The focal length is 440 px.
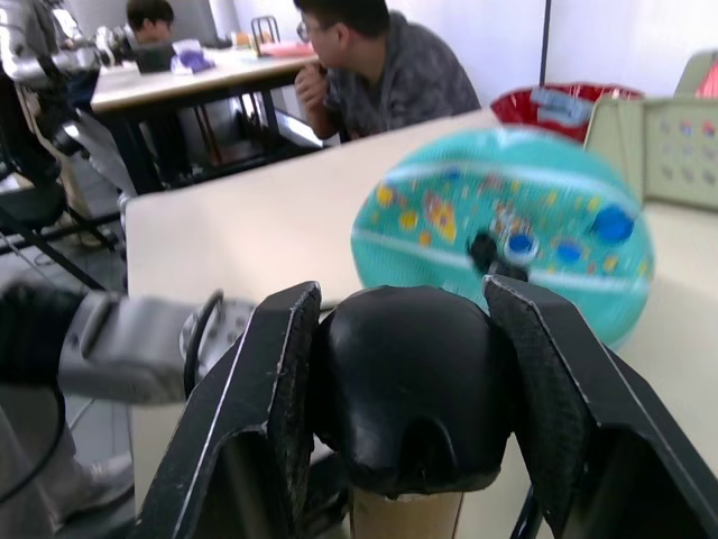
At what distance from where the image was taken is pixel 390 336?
7.5cm

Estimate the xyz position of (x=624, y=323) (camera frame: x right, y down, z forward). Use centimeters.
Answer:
(13.4, 2.9, 21.9)

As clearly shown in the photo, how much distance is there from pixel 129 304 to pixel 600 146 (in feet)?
1.56

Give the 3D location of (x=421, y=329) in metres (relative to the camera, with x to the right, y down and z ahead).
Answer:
(0.011, 0.011, 0.076)

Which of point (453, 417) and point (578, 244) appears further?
point (578, 244)

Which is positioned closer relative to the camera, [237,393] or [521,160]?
[237,393]

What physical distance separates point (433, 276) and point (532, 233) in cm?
6.3

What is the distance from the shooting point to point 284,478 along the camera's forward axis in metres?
0.06

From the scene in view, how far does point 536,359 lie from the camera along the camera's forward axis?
2.80 inches

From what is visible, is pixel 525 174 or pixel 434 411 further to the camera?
pixel 525 174

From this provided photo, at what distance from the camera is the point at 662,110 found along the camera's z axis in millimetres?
415

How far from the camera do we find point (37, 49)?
1.35m

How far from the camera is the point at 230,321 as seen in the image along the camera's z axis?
248mm

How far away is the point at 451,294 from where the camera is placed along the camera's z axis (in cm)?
8.8

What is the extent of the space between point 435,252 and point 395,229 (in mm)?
31

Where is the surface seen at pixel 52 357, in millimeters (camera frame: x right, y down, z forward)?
(-168, 50, 239)

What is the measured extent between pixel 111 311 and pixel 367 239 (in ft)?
0.52

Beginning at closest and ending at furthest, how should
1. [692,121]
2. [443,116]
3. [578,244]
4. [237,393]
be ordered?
[237,393]
[578,244]
[692,121]
[443,116]

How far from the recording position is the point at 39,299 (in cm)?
24.1

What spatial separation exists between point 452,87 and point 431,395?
1.05 m

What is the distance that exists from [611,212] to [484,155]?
0.07m

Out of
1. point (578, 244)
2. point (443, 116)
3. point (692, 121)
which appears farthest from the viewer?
point (443, 116)

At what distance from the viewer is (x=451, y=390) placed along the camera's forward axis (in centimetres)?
6.9
